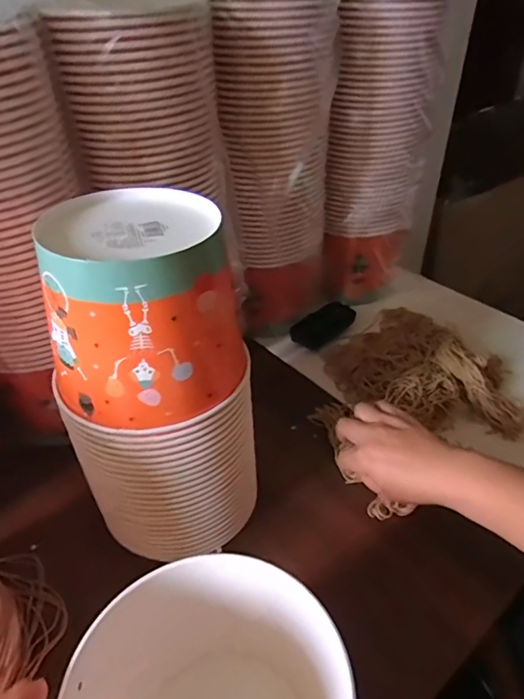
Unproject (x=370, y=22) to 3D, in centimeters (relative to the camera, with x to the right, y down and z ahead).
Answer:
(12.3, -37.0, 55.8)

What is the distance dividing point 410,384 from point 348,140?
0.325m

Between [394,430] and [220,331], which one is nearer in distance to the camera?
[220,331]

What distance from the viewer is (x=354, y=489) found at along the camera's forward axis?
536 millimetres

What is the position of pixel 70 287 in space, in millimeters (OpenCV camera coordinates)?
(-124, -40, 318)

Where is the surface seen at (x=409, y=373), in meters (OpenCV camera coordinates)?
(0.187, 0.031, 0.623)

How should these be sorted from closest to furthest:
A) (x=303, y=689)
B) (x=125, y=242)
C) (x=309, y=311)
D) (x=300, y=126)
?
(x=125, y=242), (x=303, y=689), (x=300, y=126), (x=309, y=311)

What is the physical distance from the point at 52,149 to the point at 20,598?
1.327ft

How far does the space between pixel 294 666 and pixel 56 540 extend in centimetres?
26.7

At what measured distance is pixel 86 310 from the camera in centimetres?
32.2

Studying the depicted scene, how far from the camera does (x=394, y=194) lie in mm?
689

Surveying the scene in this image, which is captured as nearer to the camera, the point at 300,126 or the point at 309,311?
the point at 300,126

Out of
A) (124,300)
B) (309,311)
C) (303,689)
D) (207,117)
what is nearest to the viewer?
(124,300)

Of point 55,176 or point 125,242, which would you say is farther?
point 55,176

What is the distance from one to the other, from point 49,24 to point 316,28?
253 millimetres

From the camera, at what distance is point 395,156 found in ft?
2.164

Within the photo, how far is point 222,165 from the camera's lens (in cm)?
52.0

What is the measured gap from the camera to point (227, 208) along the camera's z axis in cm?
55.2

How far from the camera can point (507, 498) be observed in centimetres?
39.6

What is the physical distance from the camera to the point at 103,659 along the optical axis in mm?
370

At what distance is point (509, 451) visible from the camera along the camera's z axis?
59.0cm

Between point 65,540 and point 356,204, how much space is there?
0.552 meters

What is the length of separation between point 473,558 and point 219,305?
0.335m
